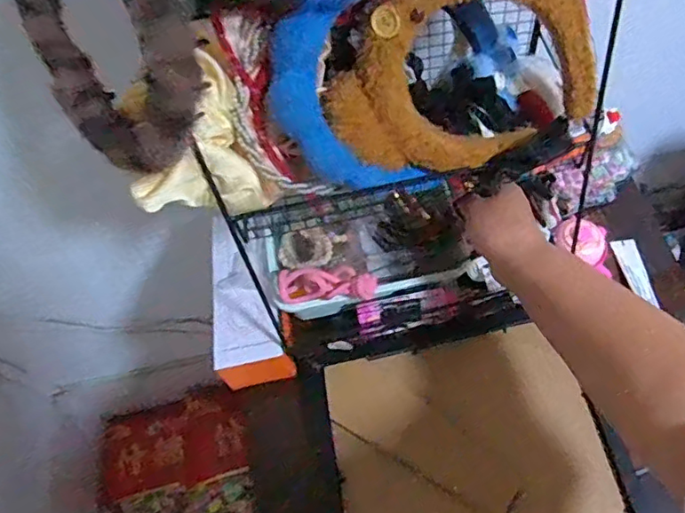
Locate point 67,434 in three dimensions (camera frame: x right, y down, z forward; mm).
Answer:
(-470, 314, 1122)

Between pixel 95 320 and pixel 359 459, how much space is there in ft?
1.892

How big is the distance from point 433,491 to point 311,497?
108 mm

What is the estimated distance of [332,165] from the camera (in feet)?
1.337

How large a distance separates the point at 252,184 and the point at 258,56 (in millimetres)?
83

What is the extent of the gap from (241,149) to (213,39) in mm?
71

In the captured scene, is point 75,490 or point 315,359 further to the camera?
point 75,490

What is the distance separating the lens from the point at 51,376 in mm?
1090

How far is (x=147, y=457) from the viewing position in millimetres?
1198

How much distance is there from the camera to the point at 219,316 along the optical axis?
0.563 metres

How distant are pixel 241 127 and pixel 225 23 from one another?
0.065m

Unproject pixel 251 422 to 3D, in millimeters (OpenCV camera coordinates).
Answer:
(-77, 152, 547)

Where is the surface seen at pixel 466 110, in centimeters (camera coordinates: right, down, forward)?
(9.5, -11.1, 41.2)

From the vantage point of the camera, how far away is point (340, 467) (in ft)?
1.723

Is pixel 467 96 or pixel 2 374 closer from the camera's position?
pixel 467 96

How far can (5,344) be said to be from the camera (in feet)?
3.309

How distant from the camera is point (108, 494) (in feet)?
3.771

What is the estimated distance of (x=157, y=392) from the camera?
3.928 ft

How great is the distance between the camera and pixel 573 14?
0.348 metres

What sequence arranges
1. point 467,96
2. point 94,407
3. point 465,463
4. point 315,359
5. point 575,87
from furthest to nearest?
point 94,407 > point 315,359 > point 465,463 > point 467,96 > point 575,87

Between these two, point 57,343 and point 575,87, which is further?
point 57,343

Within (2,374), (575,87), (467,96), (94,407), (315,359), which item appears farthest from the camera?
(94,407)

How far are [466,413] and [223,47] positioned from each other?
0.380 meters
